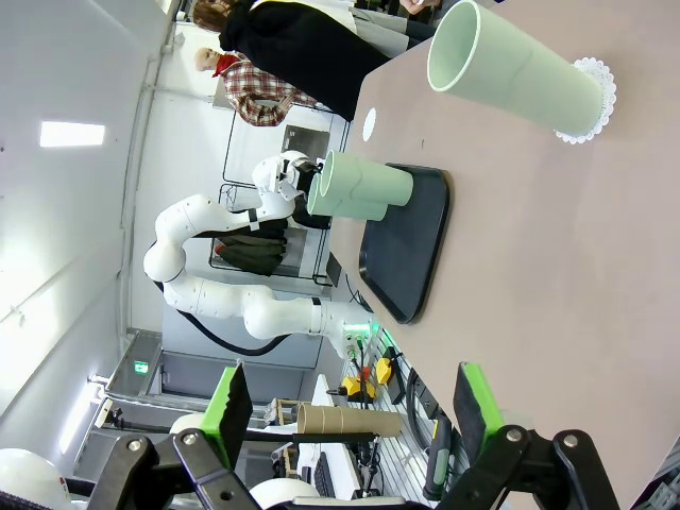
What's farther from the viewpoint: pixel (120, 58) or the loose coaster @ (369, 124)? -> pixel (120, 58)
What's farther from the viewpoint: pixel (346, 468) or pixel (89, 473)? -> pixel (89, 473)
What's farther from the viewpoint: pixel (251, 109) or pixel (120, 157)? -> pixel (120, 157)
